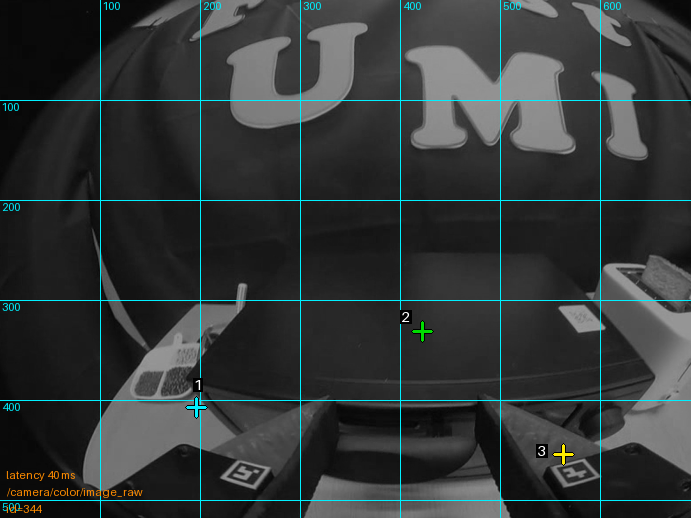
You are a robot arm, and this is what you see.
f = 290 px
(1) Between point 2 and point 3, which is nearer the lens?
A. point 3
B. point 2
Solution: A.
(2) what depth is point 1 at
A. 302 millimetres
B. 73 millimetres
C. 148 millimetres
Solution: A.
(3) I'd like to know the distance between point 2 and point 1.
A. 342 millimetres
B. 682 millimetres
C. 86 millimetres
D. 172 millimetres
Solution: A.
